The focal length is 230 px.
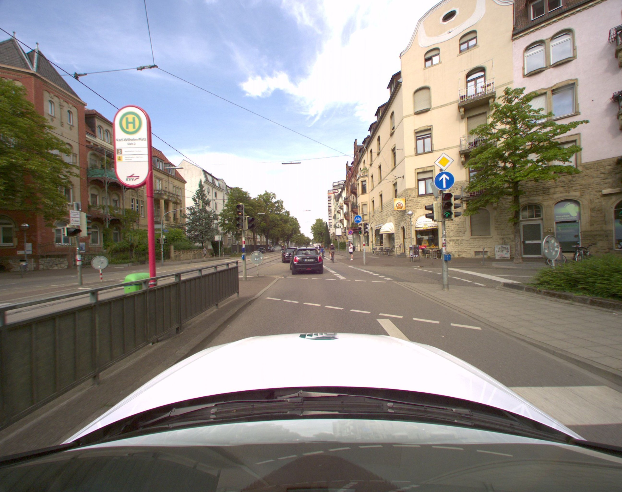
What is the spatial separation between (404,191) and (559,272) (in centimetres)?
1527

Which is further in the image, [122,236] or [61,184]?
[122,236]

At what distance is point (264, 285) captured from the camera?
883cm

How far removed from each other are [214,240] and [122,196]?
1267 centimetres

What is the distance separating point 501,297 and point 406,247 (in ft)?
47.0

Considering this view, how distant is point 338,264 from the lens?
60.3 ft

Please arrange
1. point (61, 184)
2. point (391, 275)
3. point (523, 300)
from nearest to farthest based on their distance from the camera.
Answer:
point (523, 300) < point (391, 275) < point (61, 184)

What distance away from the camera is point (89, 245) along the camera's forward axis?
24.8 m

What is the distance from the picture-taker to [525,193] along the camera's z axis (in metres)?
15.7

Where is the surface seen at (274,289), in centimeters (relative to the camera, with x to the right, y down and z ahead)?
(-145, 155, 820)

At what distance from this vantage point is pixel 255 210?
5185cm

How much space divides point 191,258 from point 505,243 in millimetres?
31086

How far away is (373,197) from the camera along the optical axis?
31.6 metres

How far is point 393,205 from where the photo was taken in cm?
1992

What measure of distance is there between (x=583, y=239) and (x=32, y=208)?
36015mm

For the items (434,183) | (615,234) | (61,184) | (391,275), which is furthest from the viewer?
(61,184)

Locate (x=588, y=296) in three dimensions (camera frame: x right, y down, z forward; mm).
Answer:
(5944, 1115, 5072)

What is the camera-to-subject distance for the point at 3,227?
63.3 ft

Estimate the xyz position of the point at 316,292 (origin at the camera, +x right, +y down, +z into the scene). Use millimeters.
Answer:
(40, 1510, 7460)

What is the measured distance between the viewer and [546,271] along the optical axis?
6289 mm

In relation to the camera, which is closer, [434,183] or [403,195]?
[434,183]

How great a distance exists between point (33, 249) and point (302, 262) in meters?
24.8
